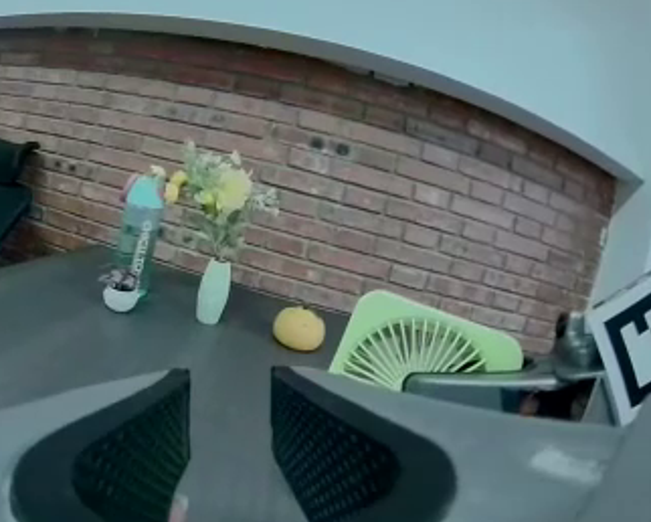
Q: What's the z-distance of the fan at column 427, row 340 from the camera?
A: 9.3 in.
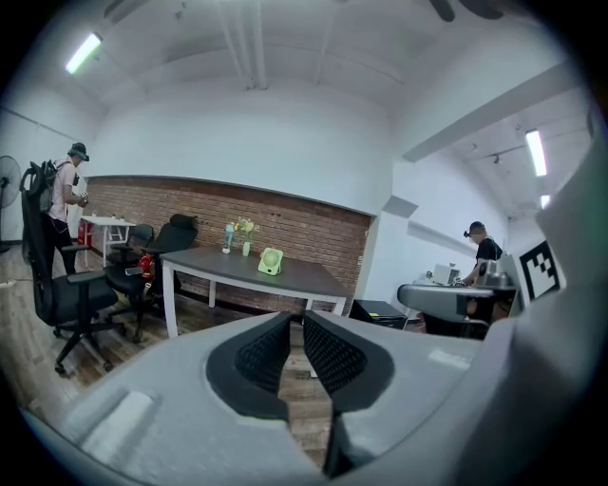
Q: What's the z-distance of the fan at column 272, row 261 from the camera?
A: 36.1 in.
